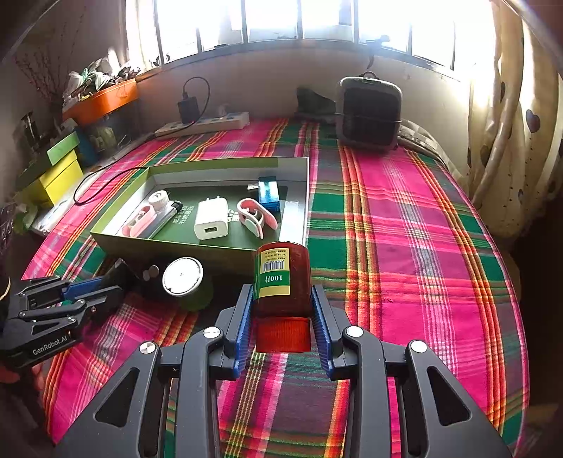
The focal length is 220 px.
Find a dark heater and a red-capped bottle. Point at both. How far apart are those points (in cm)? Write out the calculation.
Dark heater: pixel (368, 104), depth ≈ 29.2 cm
Red-capped bottle: pixel (282, 310), depth ≈ 9.5 cm
Offset in the image plane ≈ 29.5 cm
Depth offset = 29.2 - 9.5 = 19.7 cm
Straight-line distance = √(offset in the image plane² + depth offset²) = √(29.5² + 19.7²) = 35.5 cm
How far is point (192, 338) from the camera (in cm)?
7.2
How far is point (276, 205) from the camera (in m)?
0.224
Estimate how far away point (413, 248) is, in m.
0.191
